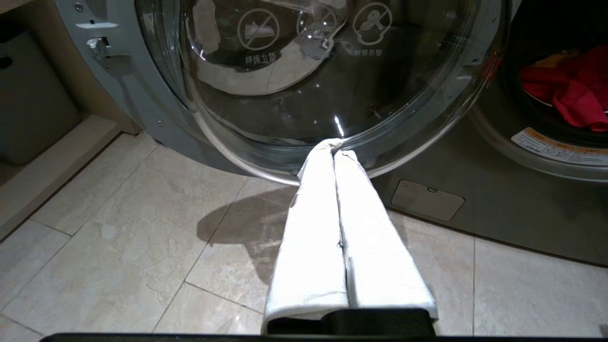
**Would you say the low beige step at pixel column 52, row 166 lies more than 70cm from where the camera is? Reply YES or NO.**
YES

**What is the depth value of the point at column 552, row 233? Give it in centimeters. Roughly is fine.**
The depth is 77cm.

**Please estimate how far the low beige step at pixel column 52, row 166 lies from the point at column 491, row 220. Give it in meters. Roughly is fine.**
roughly 1.26m

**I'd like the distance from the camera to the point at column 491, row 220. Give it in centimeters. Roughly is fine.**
Its depth is about 80cm.

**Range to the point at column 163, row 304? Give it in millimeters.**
Roughly 741mm from the viewpoint.

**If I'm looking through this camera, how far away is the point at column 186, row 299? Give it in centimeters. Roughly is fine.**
It's about 75cm away.

